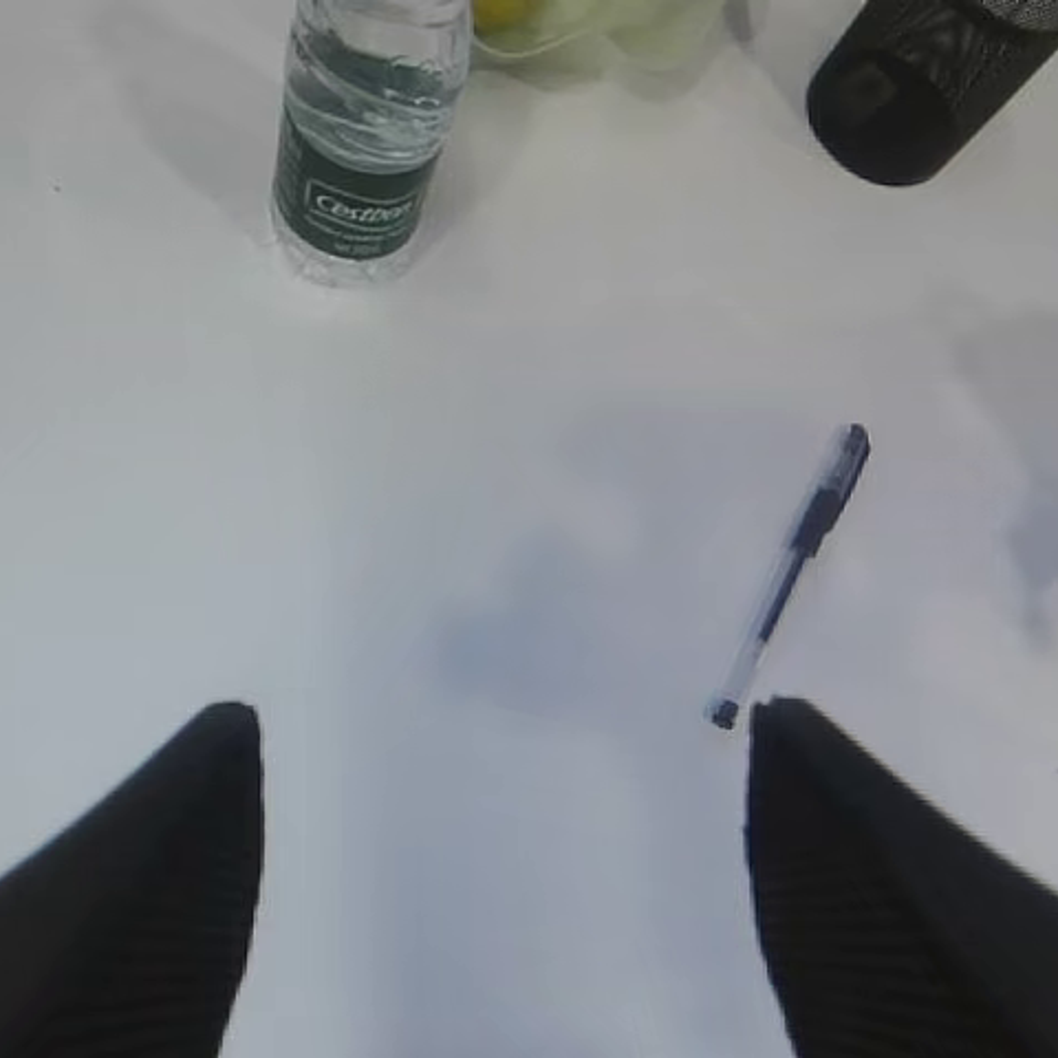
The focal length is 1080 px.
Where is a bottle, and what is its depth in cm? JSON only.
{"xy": [378, 67], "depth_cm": 33.4}
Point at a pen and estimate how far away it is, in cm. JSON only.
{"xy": [843, 474], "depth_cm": 45.7}
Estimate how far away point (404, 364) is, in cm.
43.1
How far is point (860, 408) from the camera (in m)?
0.480
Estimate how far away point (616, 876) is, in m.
0.383
